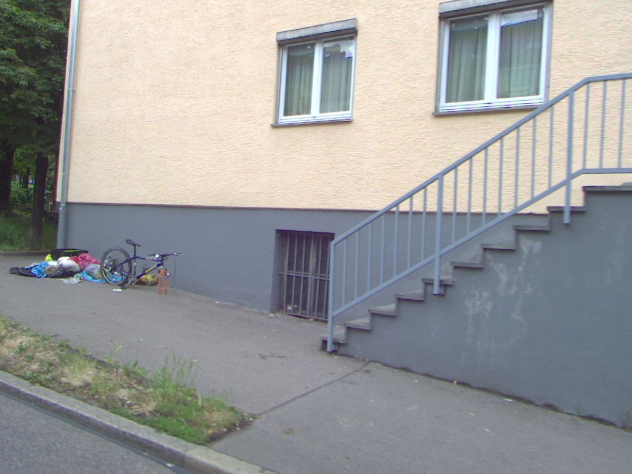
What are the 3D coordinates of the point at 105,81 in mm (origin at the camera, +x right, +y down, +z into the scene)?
(-4006, -2849, 9973)

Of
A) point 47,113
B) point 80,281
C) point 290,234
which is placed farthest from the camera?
point 47,113

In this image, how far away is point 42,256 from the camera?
11.5 m

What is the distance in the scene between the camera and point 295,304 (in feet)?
26.1

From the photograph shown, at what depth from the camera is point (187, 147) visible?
8.87m

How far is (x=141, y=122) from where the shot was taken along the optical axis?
31.0 feet

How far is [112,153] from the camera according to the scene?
9788 mm

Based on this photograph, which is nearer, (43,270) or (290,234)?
(290,234)

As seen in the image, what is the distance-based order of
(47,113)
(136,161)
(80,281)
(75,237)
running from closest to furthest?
(80,281), (136,161), (75,237), (47,113)

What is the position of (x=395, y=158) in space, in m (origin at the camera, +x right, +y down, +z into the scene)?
(1.05, -0.99, 7.06)

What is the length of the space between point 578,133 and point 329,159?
124 inches

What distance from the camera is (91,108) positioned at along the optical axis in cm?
1016

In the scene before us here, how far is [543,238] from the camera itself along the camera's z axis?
498cm

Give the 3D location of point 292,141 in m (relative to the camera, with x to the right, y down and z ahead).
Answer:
(-0.35, -1.36, 7.86)

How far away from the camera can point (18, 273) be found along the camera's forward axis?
866 cm

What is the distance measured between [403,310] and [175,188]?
16.2 feet

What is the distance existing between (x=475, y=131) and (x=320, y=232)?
2.45 m

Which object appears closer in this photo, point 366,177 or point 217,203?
point 366,177

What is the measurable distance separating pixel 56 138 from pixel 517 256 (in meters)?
10.3

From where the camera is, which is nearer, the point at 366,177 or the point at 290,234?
the point at 366,177

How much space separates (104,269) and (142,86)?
3224 millimetres

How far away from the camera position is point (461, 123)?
21.9ft

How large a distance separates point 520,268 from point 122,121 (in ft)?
24.7
